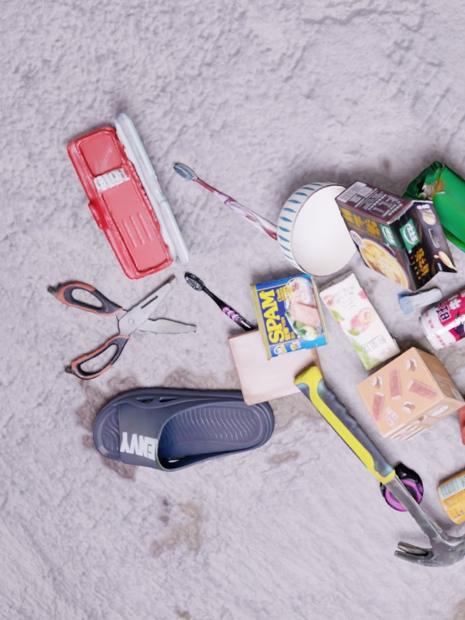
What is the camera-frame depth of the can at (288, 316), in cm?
102.3
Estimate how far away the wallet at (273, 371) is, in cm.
106.9
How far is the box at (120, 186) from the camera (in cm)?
102.3
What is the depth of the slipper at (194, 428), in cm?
110.3
